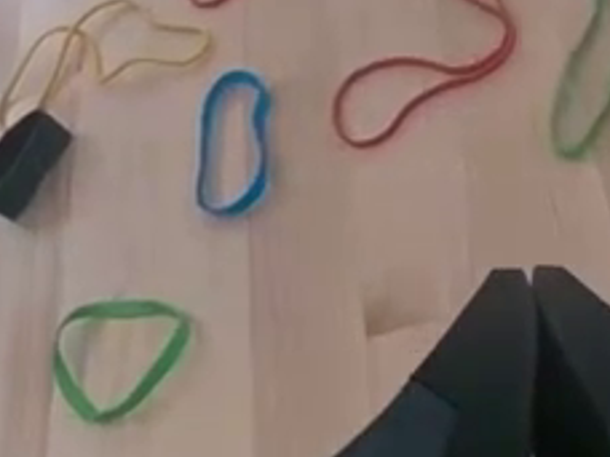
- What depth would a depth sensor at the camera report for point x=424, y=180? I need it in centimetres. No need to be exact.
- 33cm
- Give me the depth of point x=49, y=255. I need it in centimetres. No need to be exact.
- 41cm
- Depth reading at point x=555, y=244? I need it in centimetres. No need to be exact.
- 29cm
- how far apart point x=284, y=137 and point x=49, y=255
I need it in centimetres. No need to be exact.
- 12cm
